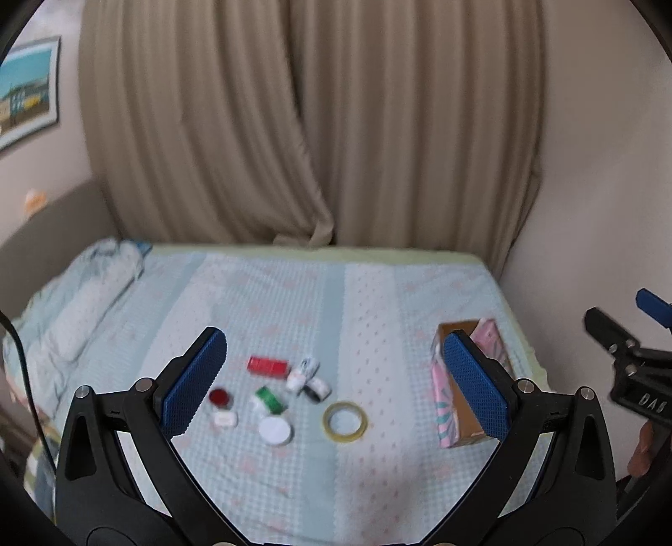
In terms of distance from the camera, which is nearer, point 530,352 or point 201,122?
point 530,352

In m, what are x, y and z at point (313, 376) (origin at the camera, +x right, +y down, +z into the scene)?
(-0.055, 0.297, 0.612)

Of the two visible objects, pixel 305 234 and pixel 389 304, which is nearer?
pixel 389 304

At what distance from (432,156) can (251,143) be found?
2.410ft

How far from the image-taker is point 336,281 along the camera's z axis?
0.92 meters

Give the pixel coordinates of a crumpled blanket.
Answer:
[80,302]

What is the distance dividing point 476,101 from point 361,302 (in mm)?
880

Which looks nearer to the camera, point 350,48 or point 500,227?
point 350,48

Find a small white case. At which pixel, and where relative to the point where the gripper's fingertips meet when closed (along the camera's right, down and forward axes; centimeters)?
(224,419), offset (-26.2, 34.5, 36.0)

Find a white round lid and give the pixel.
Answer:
[274,431]

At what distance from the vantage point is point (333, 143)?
0.97 meters

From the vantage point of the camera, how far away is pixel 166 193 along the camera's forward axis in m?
1.11

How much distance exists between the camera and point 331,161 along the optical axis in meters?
1.00

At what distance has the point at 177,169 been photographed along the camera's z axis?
101.5 centimetres

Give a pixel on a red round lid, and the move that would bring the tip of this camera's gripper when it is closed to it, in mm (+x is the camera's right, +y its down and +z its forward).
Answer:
(219, 397), offset (-283, 304, 398)

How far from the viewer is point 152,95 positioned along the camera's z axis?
795mm

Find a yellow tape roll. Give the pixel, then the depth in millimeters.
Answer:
[345,421], 514 millimeters

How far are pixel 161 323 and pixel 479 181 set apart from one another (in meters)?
1.33

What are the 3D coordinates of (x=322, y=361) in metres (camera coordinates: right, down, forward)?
(-0.032, 0.270, 0.653)

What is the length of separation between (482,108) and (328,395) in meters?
1.10

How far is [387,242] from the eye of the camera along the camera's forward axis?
114.0 centimetres

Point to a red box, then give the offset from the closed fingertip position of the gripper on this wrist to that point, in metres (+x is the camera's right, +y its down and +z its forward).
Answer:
(267,364), offset (-0.170, 0.230, 0.473)

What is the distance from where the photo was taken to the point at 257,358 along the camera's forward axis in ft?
2.01
